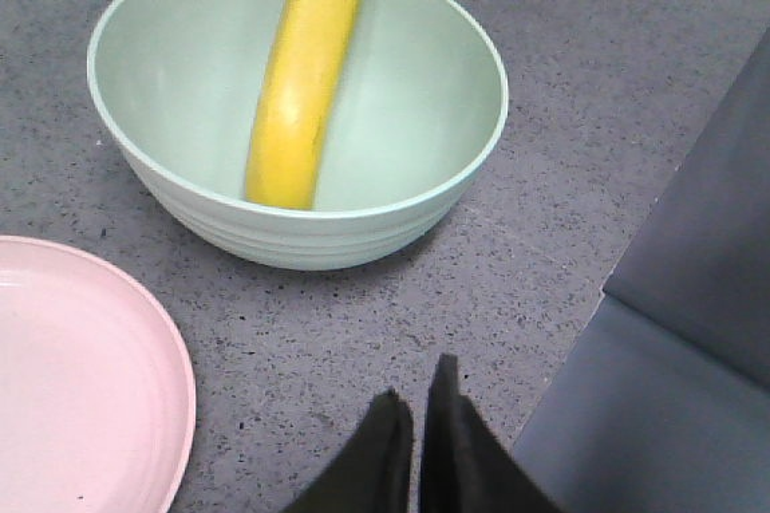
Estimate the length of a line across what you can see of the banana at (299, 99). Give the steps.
Actual size ≈ 3.7 cm
Edge pixels: (261, 91), (331, 107)
Apparent size = √((331 − 261)² + (107 − 91)²) = 72 px
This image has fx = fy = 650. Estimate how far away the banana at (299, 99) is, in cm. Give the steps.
Distance from the camera = focal length × actual size / apparent size = 650 × 3.7 / 72 = 33.4 cm
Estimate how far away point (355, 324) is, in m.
0.350
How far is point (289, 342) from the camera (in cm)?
33.7
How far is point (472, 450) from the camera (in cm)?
9.1
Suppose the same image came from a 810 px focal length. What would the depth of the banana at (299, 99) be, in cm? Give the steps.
Distance from the camera = focal length × actual size / apparent size = 810 × 3.7 / 72 = 41.6 cm
